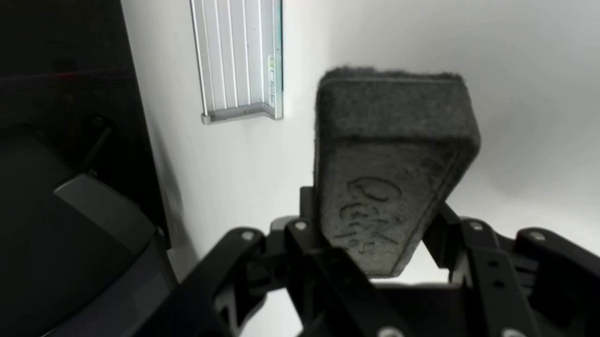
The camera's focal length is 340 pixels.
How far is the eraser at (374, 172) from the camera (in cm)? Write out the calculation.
Actual span ≈ 4.7 cm
Edge pixels: (314, 171), (463, 174)
Span in the image = √((463 − 314)² + (174 − 171)²) = 149 px
Distance = focal length × actual span / span in the image = 340 × 4.7 / 149 = 10.7 cm
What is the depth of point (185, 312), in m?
0.084
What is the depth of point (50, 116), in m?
1.273
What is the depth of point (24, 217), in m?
0.857
